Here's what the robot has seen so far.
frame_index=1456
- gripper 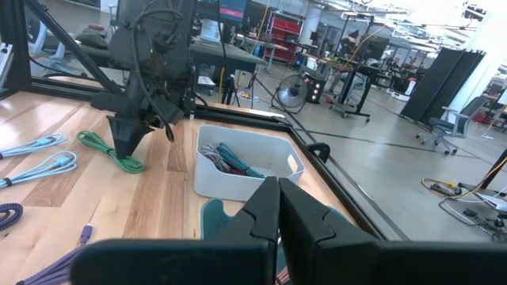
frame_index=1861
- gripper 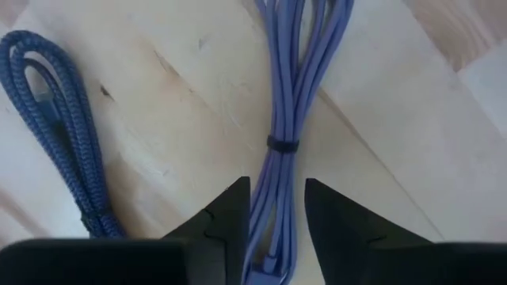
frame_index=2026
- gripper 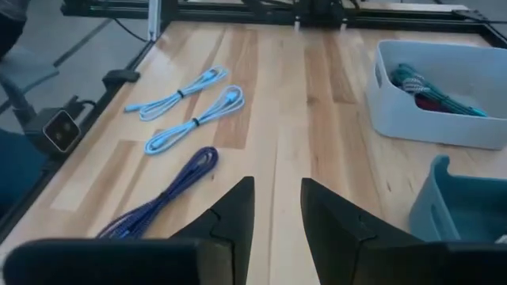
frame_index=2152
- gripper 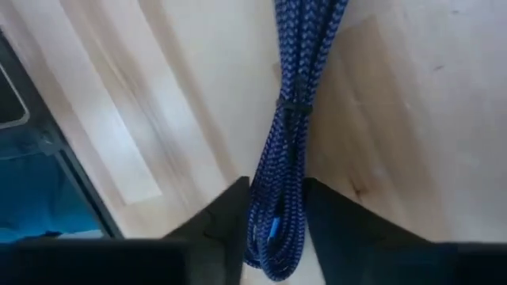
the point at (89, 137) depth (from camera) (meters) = 0.14
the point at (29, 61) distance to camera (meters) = 0.13
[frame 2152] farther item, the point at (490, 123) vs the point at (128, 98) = point at (128, 98)
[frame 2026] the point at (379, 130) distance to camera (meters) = 0.36
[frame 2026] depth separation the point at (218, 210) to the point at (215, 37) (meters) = 0.49
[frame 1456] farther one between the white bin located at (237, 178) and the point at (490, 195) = point at (490, 195)
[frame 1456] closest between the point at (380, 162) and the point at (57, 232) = point at (57, 232)
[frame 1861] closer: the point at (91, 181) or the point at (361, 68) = point at (361, 68)
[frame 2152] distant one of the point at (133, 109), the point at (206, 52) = point at (133, 109)
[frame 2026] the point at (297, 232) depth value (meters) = 0.27
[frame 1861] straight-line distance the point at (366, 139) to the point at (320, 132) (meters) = 0.02
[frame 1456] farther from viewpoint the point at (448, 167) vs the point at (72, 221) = point at (448, 167)
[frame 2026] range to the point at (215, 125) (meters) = 0.38
